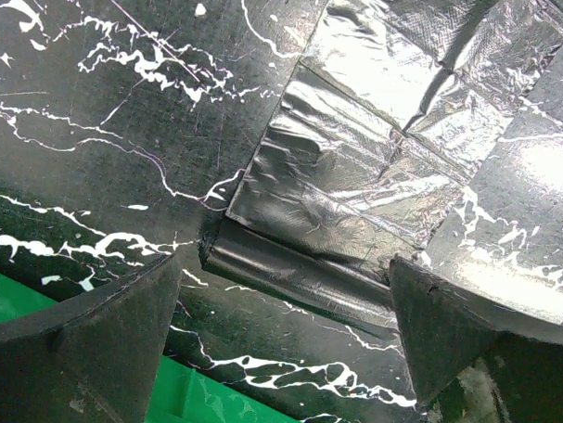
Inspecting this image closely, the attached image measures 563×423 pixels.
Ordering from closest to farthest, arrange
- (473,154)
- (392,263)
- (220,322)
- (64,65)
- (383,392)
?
(392,263) < (64,65) < (473,154) < (220,322) < (383,392)

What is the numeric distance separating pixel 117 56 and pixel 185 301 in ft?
0.449

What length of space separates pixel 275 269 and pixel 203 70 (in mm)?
111

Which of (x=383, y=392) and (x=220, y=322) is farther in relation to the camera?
(x=383, y=392)

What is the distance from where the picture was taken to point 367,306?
0.221 m

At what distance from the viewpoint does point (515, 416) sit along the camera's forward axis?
2.67 inches

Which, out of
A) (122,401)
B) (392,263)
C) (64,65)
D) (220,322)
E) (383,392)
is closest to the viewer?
(122,401)

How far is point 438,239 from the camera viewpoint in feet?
0.712

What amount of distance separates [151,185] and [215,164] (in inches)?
1.41

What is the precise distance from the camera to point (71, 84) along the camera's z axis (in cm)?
17.3

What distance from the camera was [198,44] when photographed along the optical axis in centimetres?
17.1

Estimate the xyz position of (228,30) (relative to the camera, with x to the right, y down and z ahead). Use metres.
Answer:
(-0.025, -0.085, 0.170)

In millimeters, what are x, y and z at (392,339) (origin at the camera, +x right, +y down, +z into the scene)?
(75, 86, 239)

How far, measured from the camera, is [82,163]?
0.610ft

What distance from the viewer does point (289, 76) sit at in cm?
17.9

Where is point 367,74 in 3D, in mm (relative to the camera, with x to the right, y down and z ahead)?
(43, -69, 182)

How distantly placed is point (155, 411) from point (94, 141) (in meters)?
0.137

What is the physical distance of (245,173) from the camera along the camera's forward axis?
19.4 centimetres

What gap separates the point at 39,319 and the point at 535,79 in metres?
0.237

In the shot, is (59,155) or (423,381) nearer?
(423,381)

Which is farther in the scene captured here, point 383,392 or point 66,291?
point 383,392

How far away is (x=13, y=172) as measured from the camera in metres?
0.185

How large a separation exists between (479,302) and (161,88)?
6.36 inches
